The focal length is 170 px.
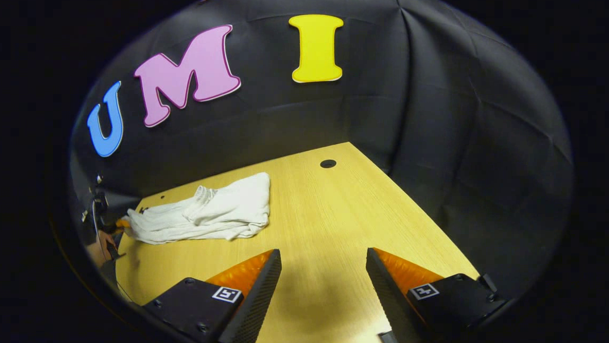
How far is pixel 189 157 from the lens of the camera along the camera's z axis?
21.64 inches

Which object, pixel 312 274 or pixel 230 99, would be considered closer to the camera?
pixel 312 274

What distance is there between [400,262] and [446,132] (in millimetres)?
644

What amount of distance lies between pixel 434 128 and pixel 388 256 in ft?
2.088

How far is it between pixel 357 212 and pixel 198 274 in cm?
43.2

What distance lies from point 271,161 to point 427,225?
1.981ft

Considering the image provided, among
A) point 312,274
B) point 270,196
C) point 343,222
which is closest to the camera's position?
point 312,274

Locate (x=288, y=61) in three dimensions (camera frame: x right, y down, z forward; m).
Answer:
(-0.056, -0.373, 0.410)

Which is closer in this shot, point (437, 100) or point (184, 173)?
point (437, 100)

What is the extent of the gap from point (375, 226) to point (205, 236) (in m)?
0.436

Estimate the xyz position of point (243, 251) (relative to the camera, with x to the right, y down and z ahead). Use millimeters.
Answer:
(-143, 204, 332)

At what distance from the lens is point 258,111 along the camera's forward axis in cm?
50.9

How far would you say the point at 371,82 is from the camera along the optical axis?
0.508m

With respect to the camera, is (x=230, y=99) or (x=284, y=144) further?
(x=284, y=144)

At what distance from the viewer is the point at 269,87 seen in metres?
0.461

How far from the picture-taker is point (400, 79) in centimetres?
48.8

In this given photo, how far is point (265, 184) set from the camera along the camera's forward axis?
1.660 feet

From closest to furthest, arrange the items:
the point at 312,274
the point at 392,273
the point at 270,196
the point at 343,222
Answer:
the point at 392,273 < the point at 312,274 < the point at 343,222 < the point at 270,196

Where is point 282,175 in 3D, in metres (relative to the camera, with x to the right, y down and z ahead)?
(-0.076, 0.015, 0.581)

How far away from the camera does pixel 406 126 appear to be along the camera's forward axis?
0.586m

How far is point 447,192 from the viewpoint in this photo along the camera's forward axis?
553 millimetres

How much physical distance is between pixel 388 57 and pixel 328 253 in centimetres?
72.4

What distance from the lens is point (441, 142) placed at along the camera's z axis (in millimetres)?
495
